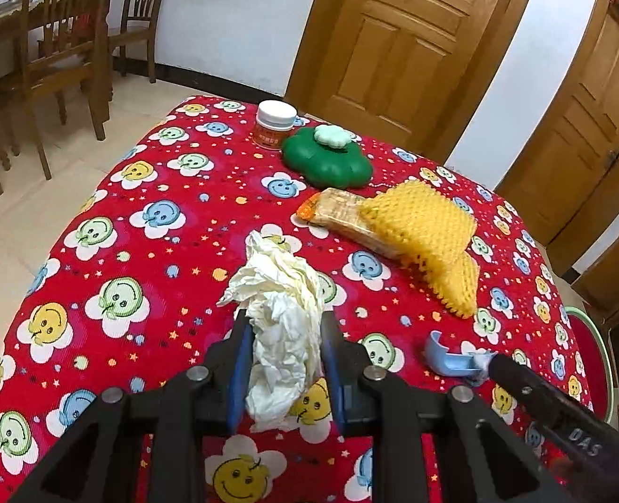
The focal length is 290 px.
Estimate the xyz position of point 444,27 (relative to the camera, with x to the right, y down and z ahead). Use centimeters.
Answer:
(75.4, -119.2, 108.6)

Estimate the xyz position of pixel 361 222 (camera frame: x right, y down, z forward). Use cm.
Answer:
(4.1, -2.2, 22.3)

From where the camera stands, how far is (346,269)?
211mm

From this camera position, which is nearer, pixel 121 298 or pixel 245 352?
pixel 245 352

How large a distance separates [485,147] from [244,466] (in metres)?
1.678

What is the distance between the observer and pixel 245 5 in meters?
1.126

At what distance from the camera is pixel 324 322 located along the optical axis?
0.109m

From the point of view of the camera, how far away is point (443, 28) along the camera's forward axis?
1.091 meters

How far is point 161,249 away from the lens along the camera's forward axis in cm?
17.2

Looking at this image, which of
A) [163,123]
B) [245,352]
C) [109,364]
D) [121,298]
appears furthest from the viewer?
[163,123]

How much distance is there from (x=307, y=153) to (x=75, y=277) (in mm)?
221

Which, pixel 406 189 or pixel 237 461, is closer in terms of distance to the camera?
pixel 237 461

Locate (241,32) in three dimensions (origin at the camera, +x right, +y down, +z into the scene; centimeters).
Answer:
(-35.8, -122.7, 125.2)

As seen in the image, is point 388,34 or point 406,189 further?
point 388,34

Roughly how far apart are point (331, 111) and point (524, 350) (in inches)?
68.40

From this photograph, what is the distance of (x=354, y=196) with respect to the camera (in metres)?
0.241

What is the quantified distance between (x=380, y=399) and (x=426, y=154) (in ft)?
5.619

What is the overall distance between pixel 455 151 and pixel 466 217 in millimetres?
1433

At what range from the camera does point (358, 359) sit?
0.087 meters

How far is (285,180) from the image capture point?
25.9cm

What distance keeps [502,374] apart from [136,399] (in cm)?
19.0

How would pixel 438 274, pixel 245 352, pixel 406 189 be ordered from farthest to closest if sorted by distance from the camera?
pixel 406 189 → pixel 438 274 → pixel 245 352

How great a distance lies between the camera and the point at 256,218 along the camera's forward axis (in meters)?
0.216
